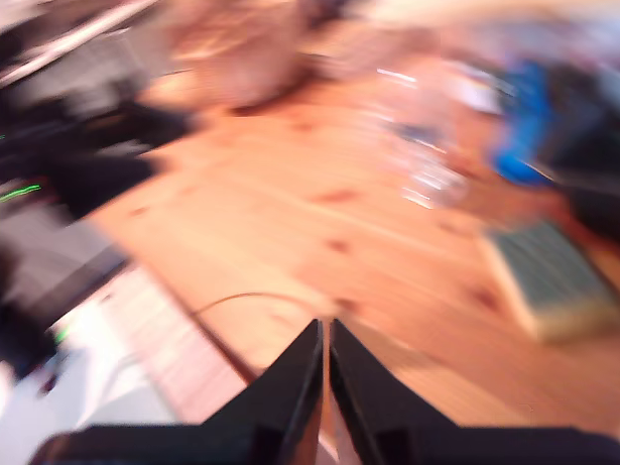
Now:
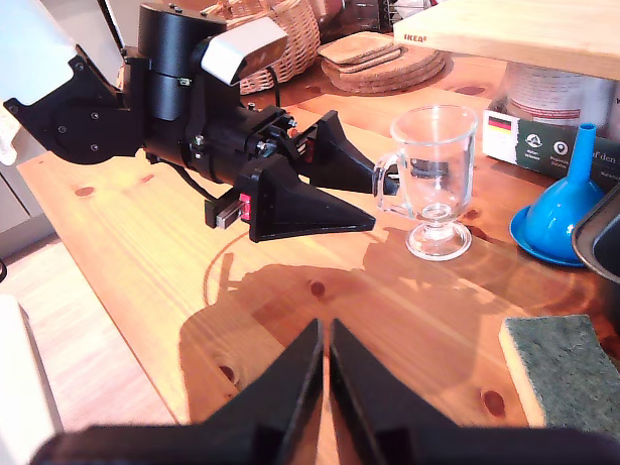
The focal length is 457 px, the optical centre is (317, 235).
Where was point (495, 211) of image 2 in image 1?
[484, 155]
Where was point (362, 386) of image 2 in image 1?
on the gripper
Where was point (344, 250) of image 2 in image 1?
[359, 212]
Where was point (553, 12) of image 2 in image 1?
out of view
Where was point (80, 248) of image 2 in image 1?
[146, 256]
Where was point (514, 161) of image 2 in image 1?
[498, 110]
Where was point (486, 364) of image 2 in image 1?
[482, 275]
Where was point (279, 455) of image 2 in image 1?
on the gripper
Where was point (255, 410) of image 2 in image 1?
on the gripper
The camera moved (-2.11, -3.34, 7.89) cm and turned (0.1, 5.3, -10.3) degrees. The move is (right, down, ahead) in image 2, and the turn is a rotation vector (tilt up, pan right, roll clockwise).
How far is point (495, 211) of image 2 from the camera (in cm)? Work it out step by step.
Same point in image 1: (484, 155)
Lens distortion: small
Corrected for the turn = (484, 155) rotated by (-0.1, -5.3, 10.3) degrees = (449, 185)
Parallax in x = 449 − 495 = -46 px
Pixels from centre = 449 − 317 = 132 px
Depth = (focal length × move right − pixels from centre × move ahead) / parallax = (457 × (-2.11) − 132 × 7.89) / (-46) = (-964.27 − 1041.48) / (-46) = -2005.75 / (-46) = 43.6 cm
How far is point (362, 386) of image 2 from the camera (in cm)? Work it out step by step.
Same point in image 1: it moves with the camera, so can't triangulate
Depth ≈ 9.1 cm
